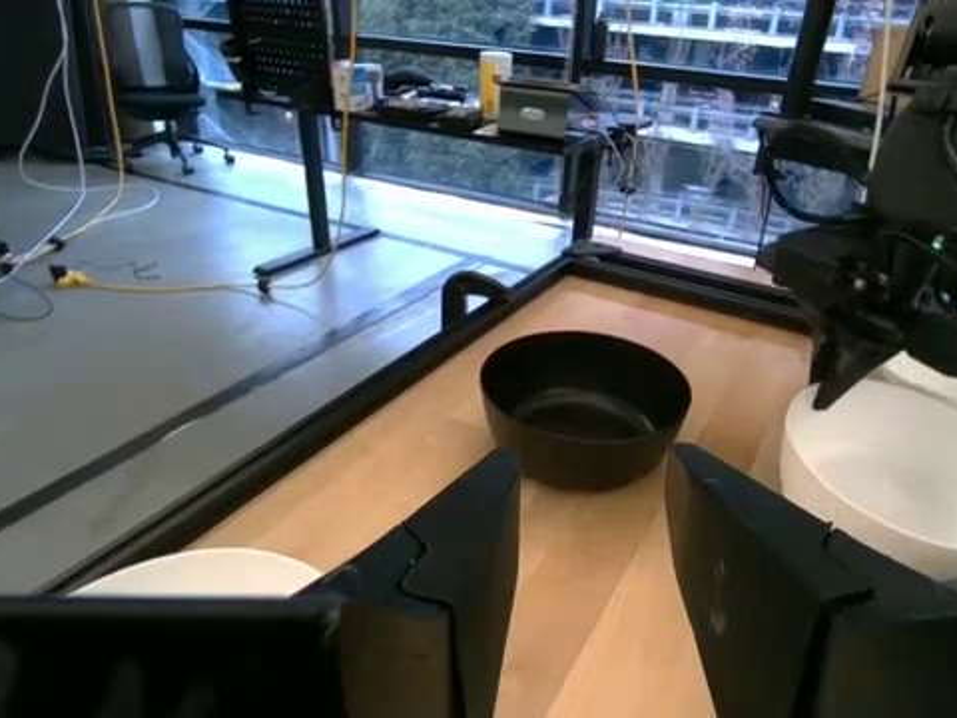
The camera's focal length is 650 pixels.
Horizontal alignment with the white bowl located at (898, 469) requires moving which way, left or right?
right

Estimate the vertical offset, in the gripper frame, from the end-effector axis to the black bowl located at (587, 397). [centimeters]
16.1 centimeters down

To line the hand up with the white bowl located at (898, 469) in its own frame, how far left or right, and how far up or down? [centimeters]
23.7 centimeters to the right; 16.3 centimeters down

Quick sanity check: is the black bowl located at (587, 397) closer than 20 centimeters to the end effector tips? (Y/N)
N

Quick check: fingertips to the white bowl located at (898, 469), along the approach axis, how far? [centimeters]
29.6 centimeters

